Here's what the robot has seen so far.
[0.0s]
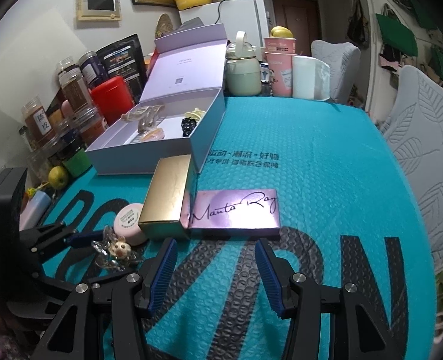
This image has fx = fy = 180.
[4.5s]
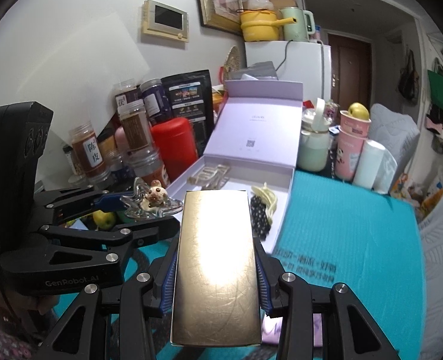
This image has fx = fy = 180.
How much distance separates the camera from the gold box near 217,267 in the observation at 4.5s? Roughly 8.9 centimetres.
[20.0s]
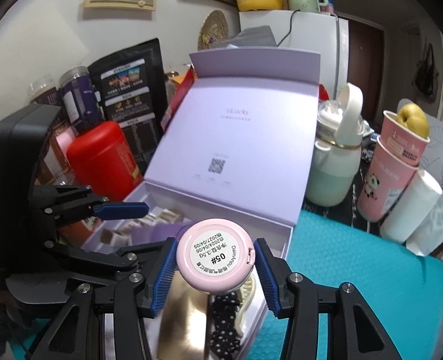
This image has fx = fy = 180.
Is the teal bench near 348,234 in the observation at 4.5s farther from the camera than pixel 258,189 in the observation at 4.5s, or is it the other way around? Pixel 258,189 in the observation at 4.5s sits farther back.
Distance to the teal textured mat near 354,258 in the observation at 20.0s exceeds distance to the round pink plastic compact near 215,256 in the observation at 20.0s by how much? My estimate is 8.4 centimetres.
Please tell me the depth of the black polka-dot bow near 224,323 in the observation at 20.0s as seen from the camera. Approximately 13.4 centimetres.
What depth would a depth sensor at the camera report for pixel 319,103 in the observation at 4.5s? Somewhere near 36.7 centimetres.
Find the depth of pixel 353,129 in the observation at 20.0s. The camera is 18.0 centimetres from pixel 353,129 in the observation at 20.0s.
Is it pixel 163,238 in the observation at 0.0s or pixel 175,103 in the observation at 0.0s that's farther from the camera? The more distant is pixel 175,103 in the observation at 0.0s.
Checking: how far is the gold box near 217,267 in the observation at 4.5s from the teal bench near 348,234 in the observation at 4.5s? It comes to 30.6 centimetres.
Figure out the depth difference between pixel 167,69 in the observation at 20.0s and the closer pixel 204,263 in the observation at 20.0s 43.1 centimetres farther.
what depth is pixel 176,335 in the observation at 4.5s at It's roughly 6.2 centimetres from the lens.
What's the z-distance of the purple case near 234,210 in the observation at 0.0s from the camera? Somewhere near 18.0 centimetres.
